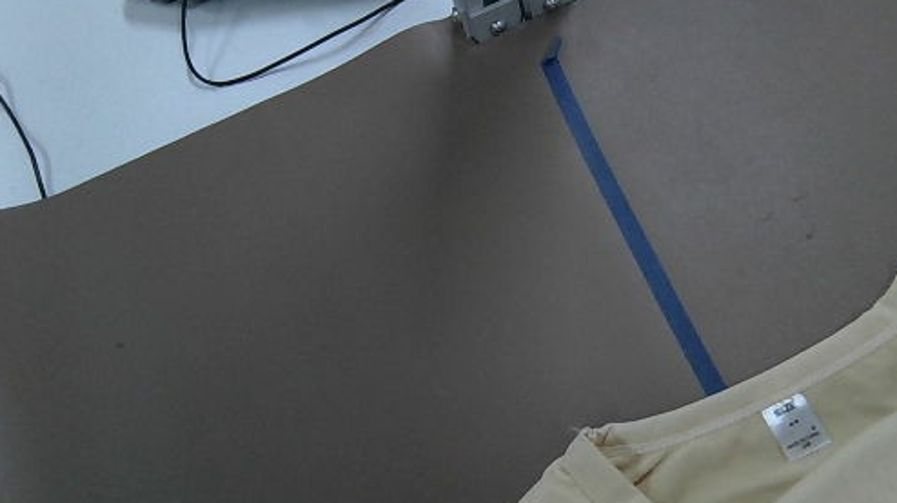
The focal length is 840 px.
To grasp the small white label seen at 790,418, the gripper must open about 2.0 centimeters.
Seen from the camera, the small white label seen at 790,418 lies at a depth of 37.5 centimeters.
